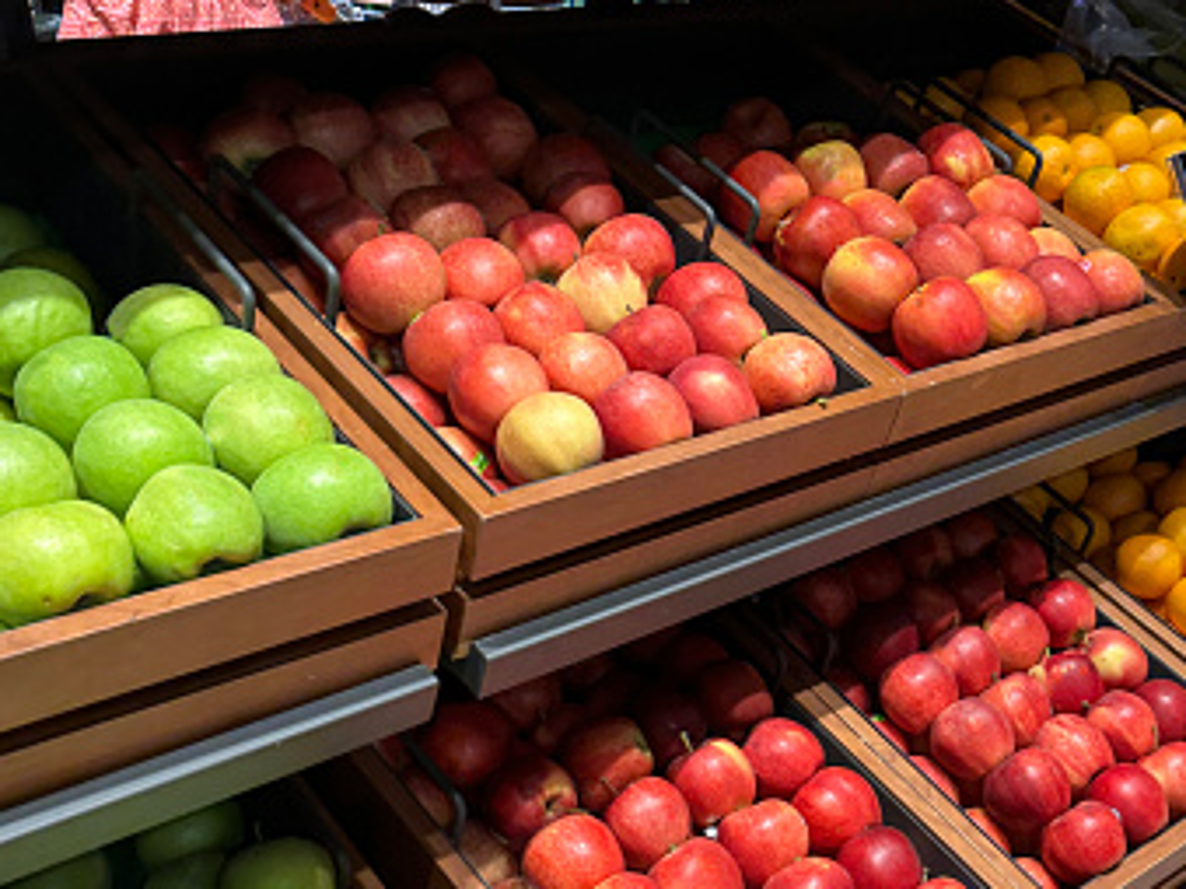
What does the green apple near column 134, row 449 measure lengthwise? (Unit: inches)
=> approximately 3.0 inches
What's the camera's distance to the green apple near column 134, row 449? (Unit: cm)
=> approximately 130.4 centimeters
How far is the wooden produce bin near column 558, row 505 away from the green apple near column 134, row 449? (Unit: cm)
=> approximately 25.9 centimeters
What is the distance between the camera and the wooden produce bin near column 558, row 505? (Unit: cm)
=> approximately 138.6 centimeters
